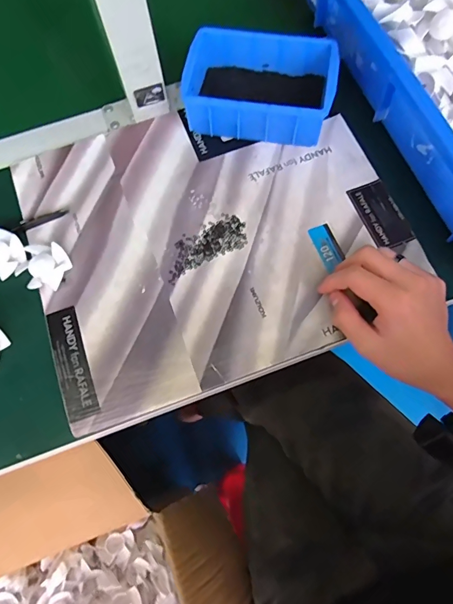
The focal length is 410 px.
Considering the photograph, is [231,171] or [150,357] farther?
[231,171]

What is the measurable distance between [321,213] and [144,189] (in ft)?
0.591

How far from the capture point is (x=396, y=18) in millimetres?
376

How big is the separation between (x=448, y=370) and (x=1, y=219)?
43.2 centimetres

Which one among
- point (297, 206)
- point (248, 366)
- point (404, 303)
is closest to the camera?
point (404, 303)

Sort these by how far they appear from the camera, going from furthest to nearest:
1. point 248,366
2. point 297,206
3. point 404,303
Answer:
point 297,206 > point 248,366 > point 404,303

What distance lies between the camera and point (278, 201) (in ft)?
1.333

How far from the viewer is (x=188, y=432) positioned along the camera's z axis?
1.023m

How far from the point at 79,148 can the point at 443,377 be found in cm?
41.4

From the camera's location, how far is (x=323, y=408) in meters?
0.465

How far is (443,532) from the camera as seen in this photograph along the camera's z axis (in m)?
0.409

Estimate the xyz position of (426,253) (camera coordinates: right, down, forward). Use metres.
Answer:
(0.185, -0.045, 0.379)

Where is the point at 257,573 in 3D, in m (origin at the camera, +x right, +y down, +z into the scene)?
(0.037, 0.326, 0.490)

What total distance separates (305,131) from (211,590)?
0.495 meters

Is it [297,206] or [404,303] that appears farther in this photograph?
[297,206]

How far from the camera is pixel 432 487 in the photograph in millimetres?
440

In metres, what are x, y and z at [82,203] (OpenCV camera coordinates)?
(-0.145, -0.099, 0.414)

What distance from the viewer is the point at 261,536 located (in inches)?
19.55

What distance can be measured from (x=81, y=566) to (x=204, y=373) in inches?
14.14

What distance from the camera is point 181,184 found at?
41.5 centimetres

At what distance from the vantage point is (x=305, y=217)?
1.307 feet

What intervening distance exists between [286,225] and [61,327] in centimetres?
23.1

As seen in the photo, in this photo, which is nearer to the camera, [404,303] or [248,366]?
[404,303]
